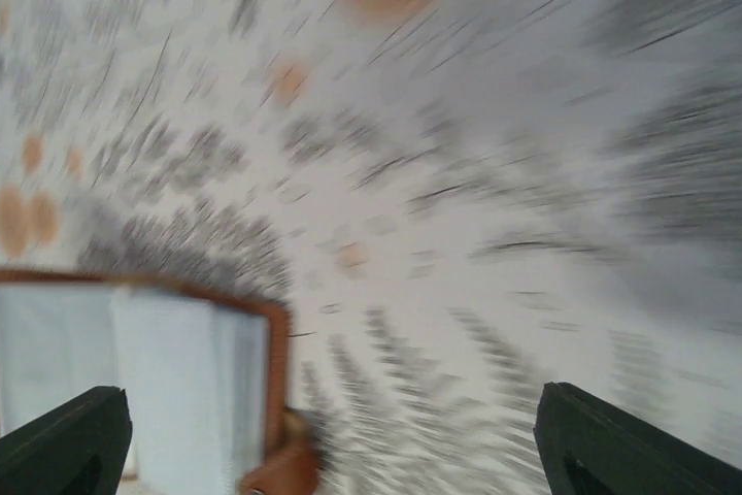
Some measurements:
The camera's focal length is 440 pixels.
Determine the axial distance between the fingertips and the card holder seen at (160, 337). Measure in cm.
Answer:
about 8.0 cm
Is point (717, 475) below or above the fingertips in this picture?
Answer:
below
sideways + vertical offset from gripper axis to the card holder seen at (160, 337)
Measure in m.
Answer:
0.075 m left and 0.042 m down
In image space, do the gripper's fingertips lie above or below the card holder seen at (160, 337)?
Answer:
below
